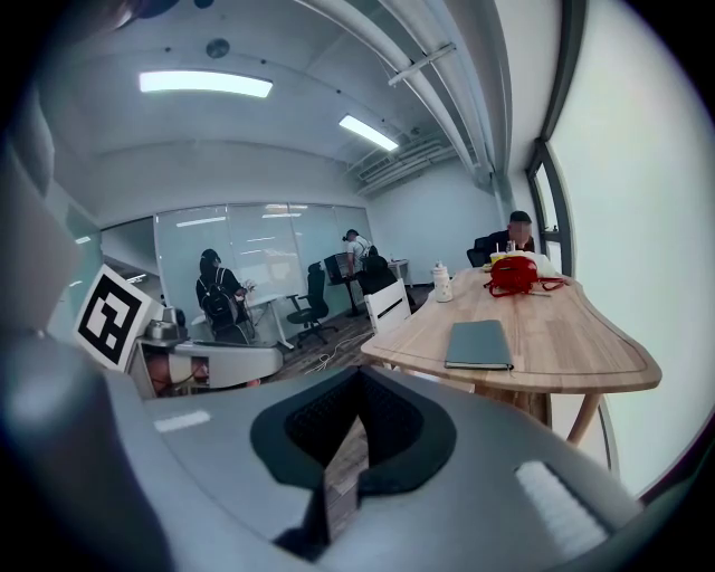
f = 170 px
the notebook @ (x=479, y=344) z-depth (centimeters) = 35.8
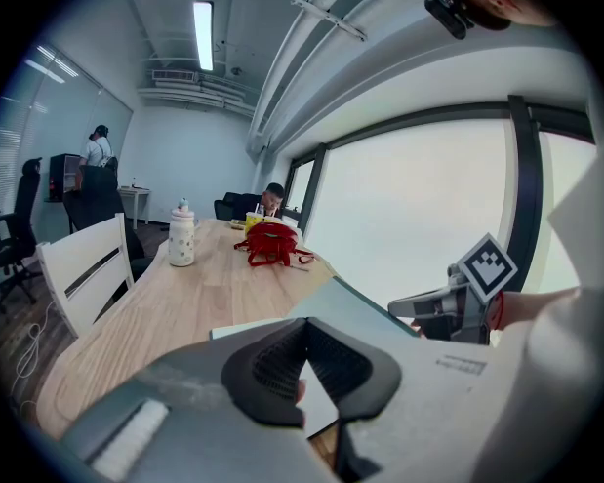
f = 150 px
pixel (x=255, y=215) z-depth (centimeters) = 76.2
